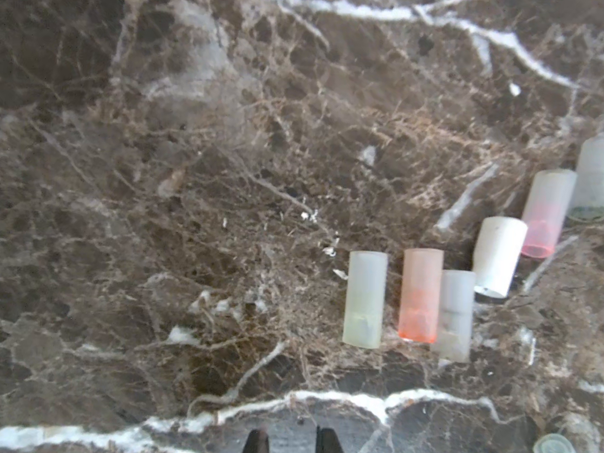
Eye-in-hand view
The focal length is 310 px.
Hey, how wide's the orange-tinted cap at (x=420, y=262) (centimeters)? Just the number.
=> 1.5
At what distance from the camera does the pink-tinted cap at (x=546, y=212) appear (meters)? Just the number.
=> 0.140
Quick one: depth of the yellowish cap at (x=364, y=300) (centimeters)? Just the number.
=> 12.5
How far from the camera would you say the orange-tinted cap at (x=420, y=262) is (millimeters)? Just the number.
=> 130
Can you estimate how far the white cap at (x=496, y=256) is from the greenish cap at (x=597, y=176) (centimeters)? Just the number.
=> 6.8
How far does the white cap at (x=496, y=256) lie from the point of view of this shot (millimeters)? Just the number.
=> 134
